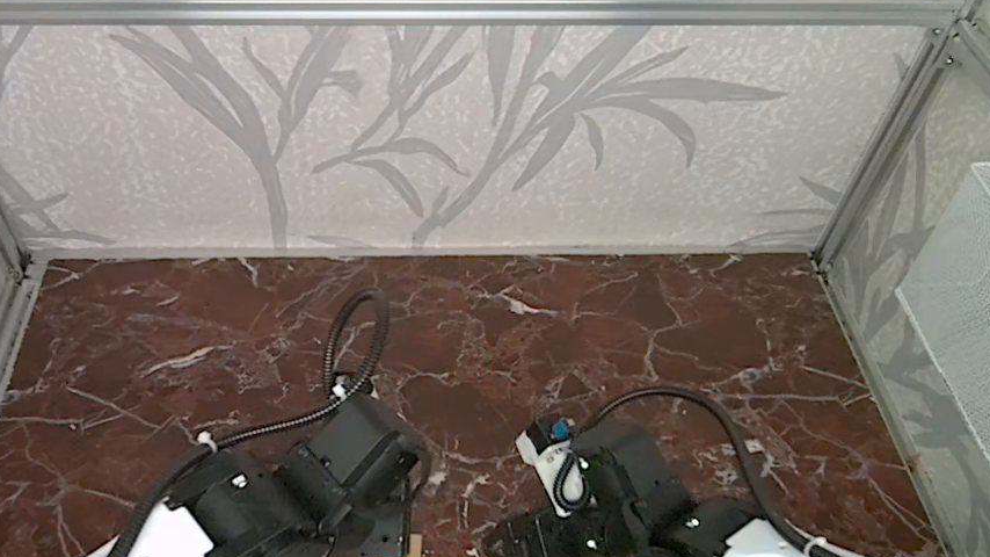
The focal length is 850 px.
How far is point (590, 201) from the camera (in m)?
1.223
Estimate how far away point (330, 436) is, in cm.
56.9
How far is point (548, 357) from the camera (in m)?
1.126
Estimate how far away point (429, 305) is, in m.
1.184
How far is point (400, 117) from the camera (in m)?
1.115
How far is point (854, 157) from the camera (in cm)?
116.1
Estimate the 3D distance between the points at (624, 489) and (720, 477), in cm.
37.5
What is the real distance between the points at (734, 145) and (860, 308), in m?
0.308
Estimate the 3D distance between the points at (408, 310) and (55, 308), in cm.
49.0
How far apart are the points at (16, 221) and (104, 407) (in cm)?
34.3
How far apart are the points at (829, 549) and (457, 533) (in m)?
0.455
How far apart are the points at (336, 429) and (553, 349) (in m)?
0.624
